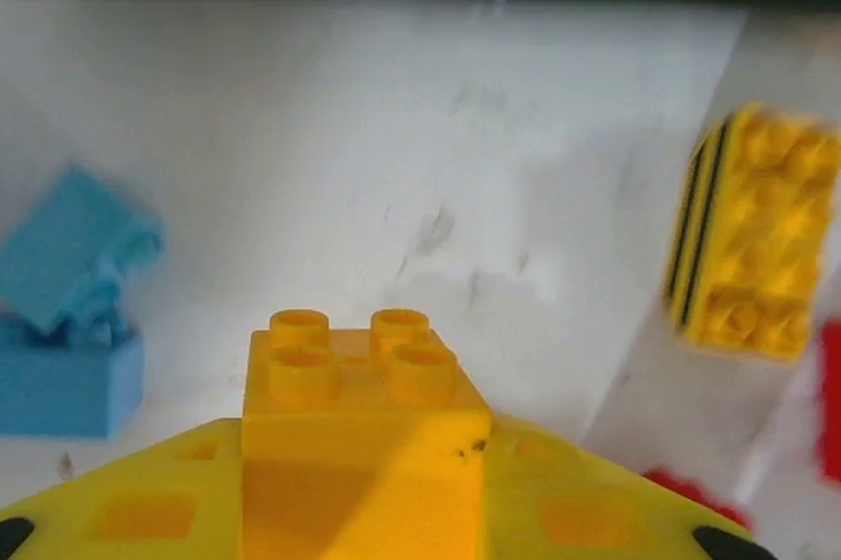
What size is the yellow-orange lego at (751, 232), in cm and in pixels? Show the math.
True size ≈ 6.2 cm
Opposite edges: (728, 347), (776, 113)
Size in the image = √((776 − 728)² + (347 − 113)²) = 239 px
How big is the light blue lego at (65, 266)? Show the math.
True size ≈ 3.2 cm
Opposite edges: (23, 315), (124, 199)
Size in the image = √((124 − 23)² + (315 − 199)²) = 154 px
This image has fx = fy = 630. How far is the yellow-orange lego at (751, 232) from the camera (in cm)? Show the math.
Distance = focal length × true size ÷ size in the image = 630 × 6.2 ÷ 239 = 16.3 cm
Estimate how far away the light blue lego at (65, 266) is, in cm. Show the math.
Distance = focal length × true size ÷ size in the image = 630 × 3.2 ÷ 154 = 13.1 cm
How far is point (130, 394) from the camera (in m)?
0.151
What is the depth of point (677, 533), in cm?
6.2
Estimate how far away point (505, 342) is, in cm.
17.6
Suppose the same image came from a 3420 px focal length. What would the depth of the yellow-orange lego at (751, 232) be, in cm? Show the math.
Distance = focal length × true size ÷ size in the image = 3420 × 6.2 ÷ 239 = 88.7 cm
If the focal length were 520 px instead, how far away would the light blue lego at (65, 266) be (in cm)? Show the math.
Distance = focal length × true size ÷ size in the image = 520 × 3.2 ÷ 154 = 10.8 cm
